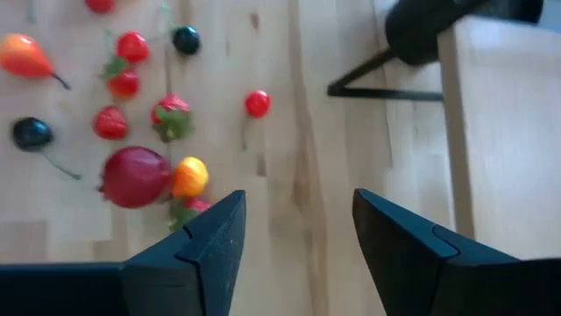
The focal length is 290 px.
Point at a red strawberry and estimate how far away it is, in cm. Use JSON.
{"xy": [121, 78], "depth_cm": 23.0}
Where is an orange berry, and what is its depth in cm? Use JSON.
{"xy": [189, 174], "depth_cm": 22.5}
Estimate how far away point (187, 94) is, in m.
0.257
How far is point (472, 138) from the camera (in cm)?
15.8
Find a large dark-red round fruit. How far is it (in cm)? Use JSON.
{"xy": [137, 171], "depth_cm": 20.2}
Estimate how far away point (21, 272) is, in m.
0.035
